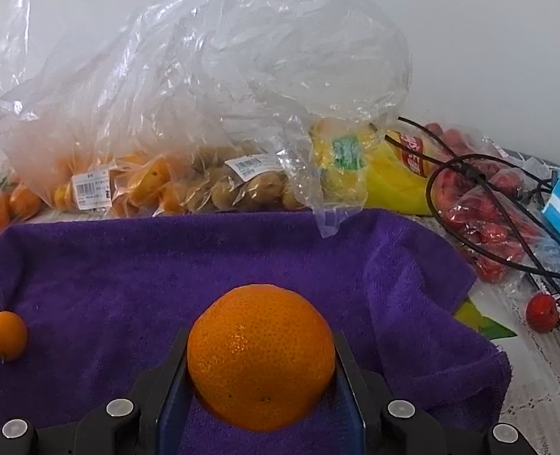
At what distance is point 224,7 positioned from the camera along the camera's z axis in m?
0.182

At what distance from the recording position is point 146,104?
0.255 meters

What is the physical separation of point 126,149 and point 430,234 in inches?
10.13

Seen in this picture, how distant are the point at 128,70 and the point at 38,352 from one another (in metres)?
0.208

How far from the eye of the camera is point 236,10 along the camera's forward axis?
0.184 metres

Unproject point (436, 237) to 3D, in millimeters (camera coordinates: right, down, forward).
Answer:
(109, 6, 234)

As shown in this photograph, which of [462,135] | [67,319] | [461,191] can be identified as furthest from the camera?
[462,135]

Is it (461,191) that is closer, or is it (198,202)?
(461,191)

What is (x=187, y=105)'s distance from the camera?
253 millimetres

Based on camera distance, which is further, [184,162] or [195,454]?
[184,162]

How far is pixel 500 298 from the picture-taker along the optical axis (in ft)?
0.727

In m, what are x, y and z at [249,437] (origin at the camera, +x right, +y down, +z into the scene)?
(-0.014, 0.103, 0.156)

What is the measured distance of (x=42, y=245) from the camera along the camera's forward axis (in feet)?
0.854

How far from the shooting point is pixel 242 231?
25.9 centimetres

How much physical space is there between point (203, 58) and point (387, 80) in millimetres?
118

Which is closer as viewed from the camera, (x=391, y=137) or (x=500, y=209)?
(x=500, y=209)

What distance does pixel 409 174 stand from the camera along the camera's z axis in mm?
306

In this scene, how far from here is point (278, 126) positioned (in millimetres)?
228

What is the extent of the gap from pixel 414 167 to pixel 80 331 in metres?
0.307

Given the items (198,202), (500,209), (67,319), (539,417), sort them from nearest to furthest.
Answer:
(539,417) < (67,319) < (500,209) < (198,202)

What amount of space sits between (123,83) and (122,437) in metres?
0.243

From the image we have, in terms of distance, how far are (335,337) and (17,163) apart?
293mm

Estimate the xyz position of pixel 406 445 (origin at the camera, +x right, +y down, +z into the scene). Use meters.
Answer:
(0.027, 0.045, 0.062)
